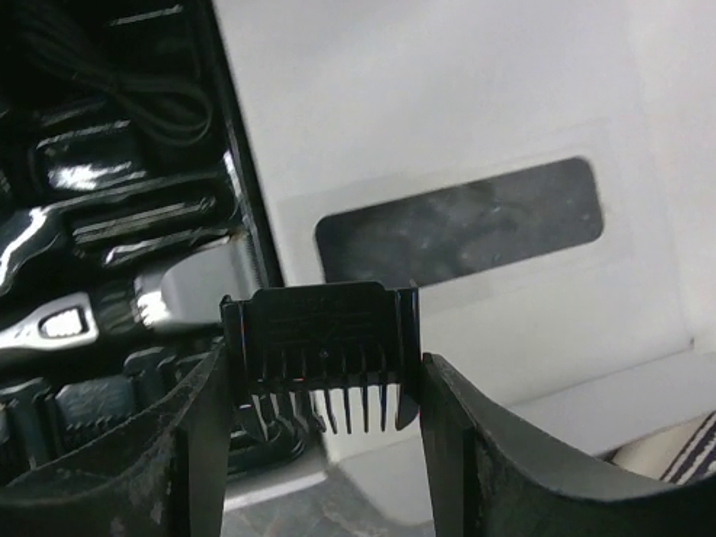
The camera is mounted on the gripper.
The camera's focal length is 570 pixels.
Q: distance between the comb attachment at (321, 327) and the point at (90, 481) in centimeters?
8.5 centimetres
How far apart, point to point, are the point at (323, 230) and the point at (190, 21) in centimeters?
12.0 centimetres
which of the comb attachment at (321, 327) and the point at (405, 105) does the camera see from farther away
The point at (405, 105)
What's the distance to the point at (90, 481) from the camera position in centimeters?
7.0 centimetres
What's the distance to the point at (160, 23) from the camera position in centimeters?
27.3 centimetres
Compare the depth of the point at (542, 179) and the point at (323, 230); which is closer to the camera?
The point at (323, 230)
